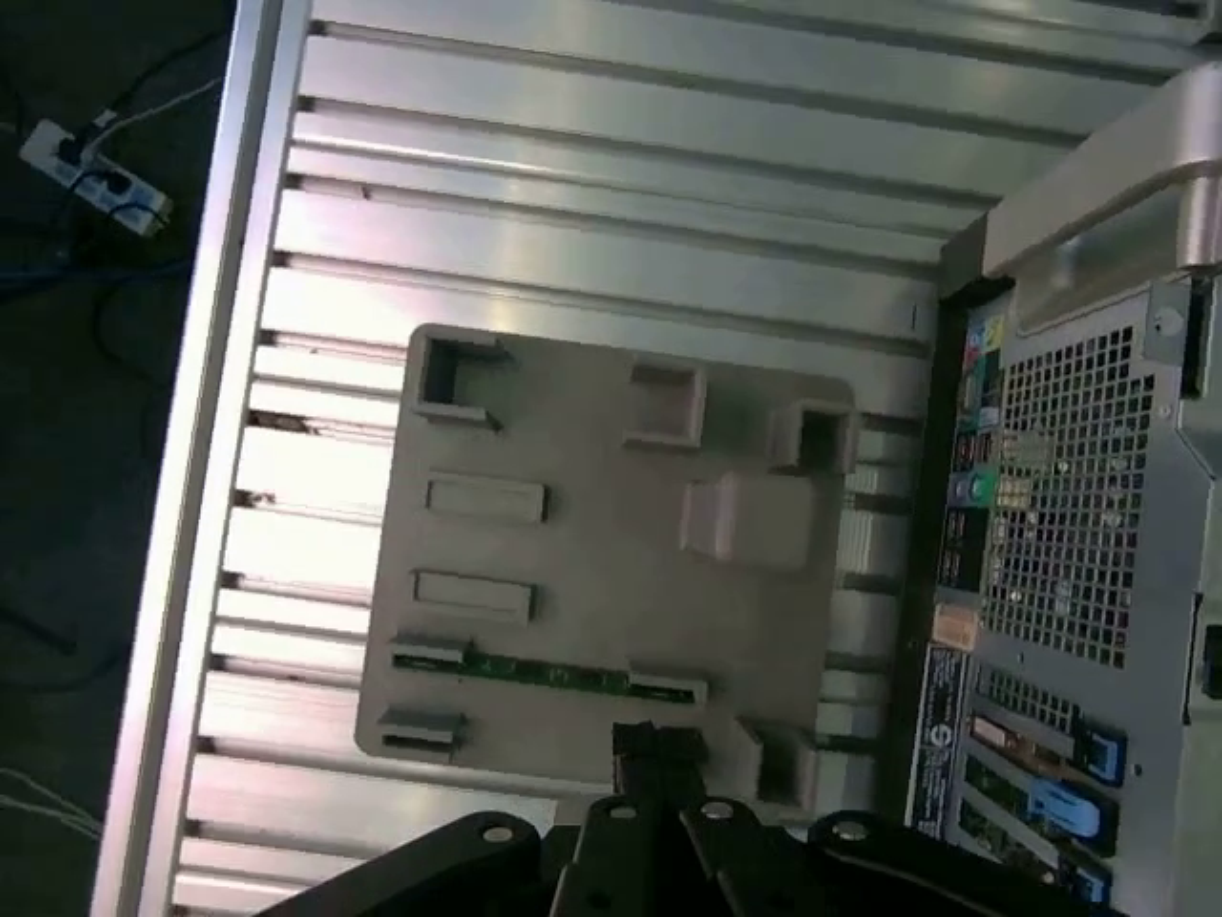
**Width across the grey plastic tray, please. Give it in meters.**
0.214 meters

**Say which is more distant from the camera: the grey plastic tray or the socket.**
the socket

